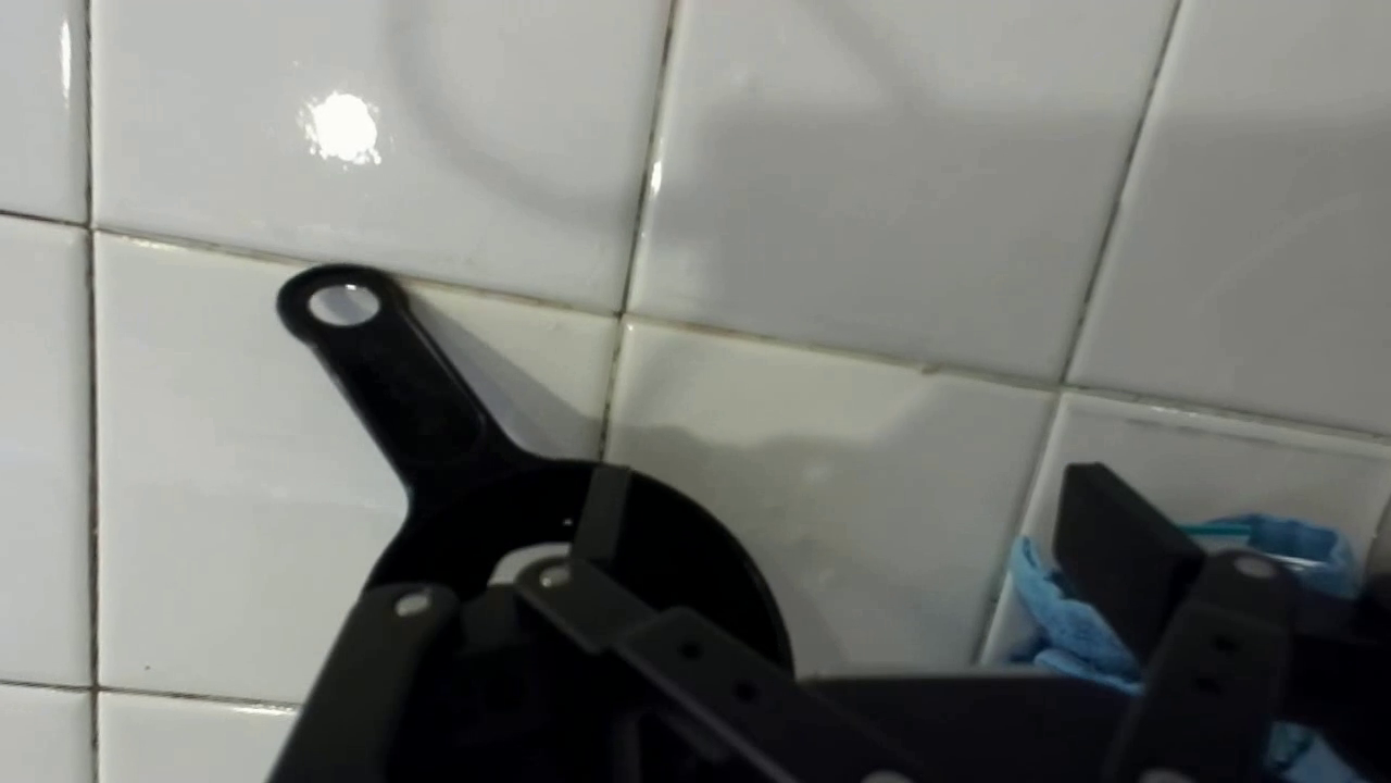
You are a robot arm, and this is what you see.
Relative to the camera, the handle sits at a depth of 17cm.
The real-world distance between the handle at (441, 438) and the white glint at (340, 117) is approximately 7cm.
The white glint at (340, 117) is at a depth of 16cm.
